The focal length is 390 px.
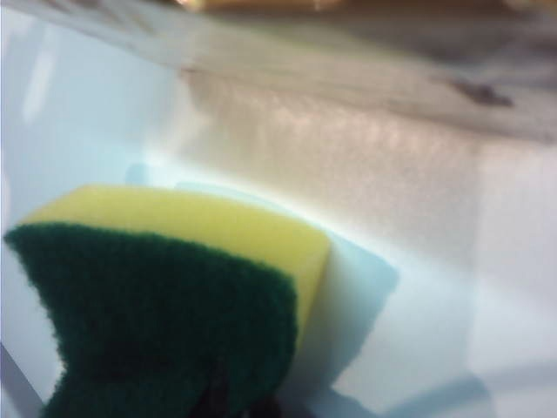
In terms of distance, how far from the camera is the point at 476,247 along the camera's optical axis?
6.0 centimetres

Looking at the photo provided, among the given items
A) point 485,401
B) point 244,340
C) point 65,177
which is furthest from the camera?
point 65,177

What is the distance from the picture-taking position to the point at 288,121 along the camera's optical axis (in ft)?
0.246

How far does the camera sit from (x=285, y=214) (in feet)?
0.258

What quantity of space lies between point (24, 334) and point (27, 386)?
2.5 cm

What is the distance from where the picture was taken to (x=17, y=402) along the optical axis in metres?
0.170

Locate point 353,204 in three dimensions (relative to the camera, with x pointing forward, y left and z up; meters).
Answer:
(0.072, -0.013, 0.001)

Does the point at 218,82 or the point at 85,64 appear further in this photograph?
the point at 85,64

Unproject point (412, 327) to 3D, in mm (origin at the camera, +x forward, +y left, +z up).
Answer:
(68, -22, -20)

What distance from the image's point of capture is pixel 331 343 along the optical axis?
7.6cm

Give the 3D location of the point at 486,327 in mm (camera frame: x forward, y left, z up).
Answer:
(61, -31, -18)

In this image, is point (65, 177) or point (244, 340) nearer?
point (244, 340)

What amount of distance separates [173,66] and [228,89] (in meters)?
0.018

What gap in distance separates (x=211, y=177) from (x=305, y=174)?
2.5 centimetres

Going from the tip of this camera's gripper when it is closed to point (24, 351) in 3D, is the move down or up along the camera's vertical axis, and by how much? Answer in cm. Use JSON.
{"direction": "down", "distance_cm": 2.3}

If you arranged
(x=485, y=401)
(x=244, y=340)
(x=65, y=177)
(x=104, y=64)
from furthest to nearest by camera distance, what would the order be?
(x=65, y=177), (x=104, y=64), (x=244, y=340), (x=485, y=401)

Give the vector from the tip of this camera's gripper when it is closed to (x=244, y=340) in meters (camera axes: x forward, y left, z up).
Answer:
(-0.014, -0.001, 0.010)

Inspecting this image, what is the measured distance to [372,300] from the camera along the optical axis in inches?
2.83

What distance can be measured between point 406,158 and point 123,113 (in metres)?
0.078

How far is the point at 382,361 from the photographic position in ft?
0.234

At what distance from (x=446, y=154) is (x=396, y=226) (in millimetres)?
14

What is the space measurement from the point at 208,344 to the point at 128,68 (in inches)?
2.83

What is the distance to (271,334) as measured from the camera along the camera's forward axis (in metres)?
0.079

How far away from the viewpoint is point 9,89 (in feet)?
0.497

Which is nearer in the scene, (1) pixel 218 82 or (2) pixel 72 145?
(1) pixel 218 82

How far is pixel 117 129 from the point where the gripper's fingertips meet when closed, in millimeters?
71

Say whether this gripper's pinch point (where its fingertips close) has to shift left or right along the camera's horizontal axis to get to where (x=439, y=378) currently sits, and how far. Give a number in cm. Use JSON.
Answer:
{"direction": "right", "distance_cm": 3.5}
